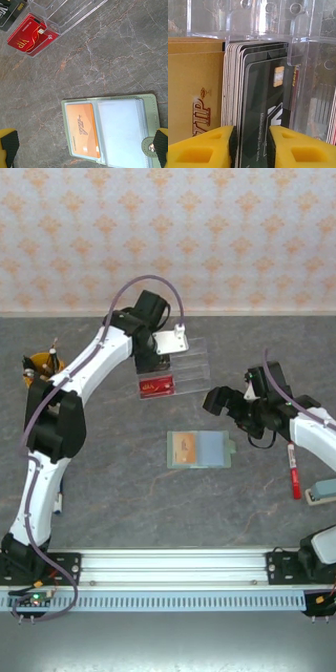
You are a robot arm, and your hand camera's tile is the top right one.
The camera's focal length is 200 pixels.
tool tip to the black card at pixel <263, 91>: 0.022m.
